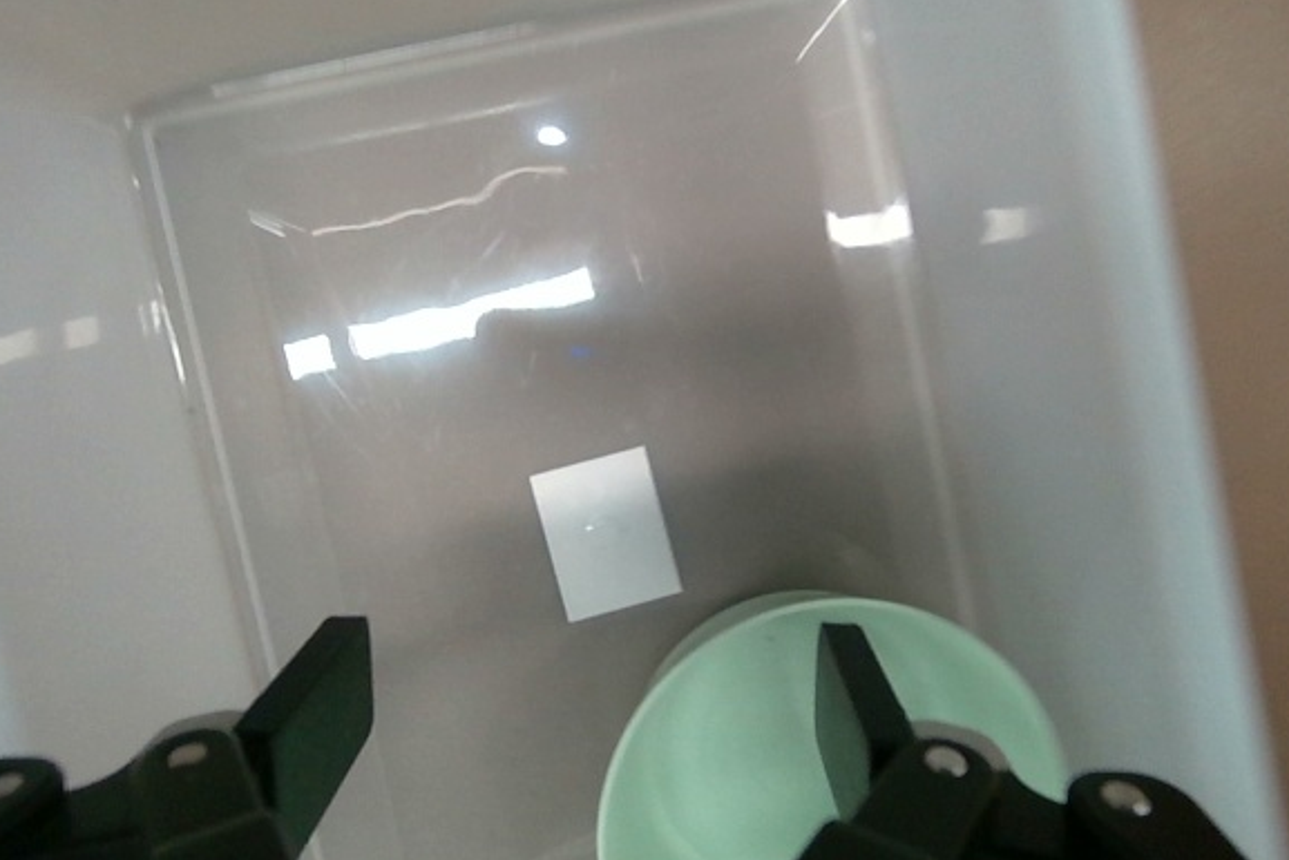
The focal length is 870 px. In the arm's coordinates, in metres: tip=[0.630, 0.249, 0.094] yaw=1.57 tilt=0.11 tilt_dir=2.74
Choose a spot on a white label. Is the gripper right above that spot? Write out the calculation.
White label: pixel (610, 528)
Spot straight below the gripper: (603, 565)
Offset right in the picture: about 0.002 m
Offset up in the picture: about 0.011 m
Picture right, in the arm's axes = (cos(yaw), sin(yaw)) = (cos(1.57), sin(1.57)) = (0.001, 1.000)
Picture up, in the arm's axes = (-sin(yaw), cos(yaw)) = (-1.000, 0.001)
Move = offset right * picture right + offset up * picture up = 0.002 * (0.001, 1.000) + 0.011 * (-1.000, 0.001) = (-0.011, 0.002) m
Target = tip + move = (0.630, 0.249) + (-0.011, 0.002) = (0.619, 0.251) m
Distance to move = sqrt((-0.011)^2 + 0.002^2) = 0.011 m
Lined up (within 0.02 m)? 0.011 < 0.02, so yes
